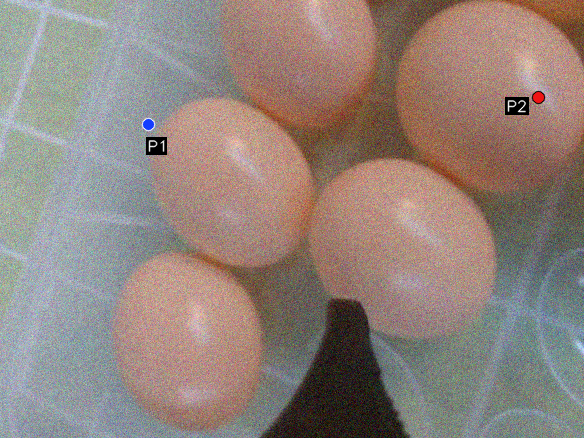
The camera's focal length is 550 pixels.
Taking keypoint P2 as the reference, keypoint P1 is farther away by 81 millimetres.
